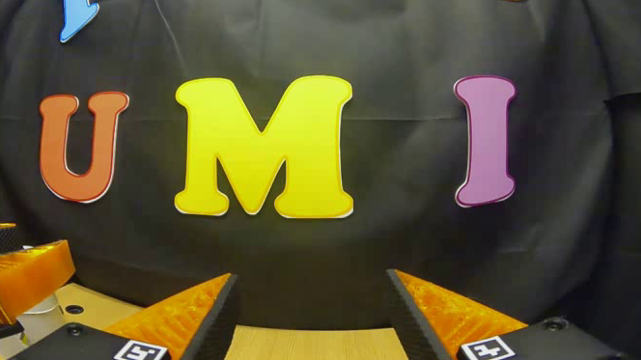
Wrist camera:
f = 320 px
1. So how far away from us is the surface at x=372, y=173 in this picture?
55.5 cm
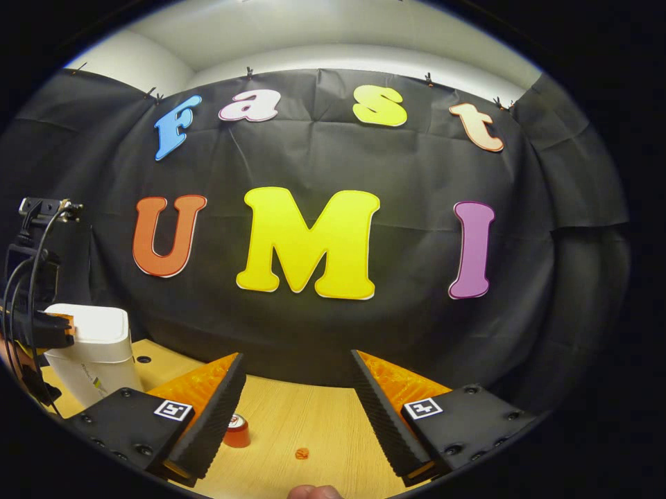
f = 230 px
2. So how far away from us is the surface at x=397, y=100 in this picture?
61.3 cm
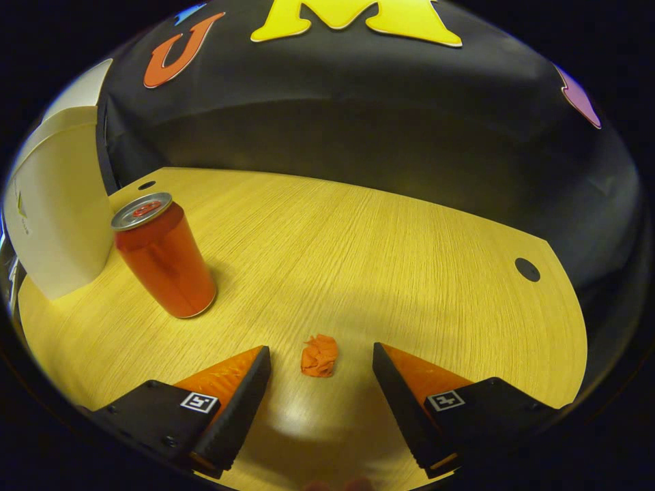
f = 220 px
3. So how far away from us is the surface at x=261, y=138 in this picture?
36.1 cm
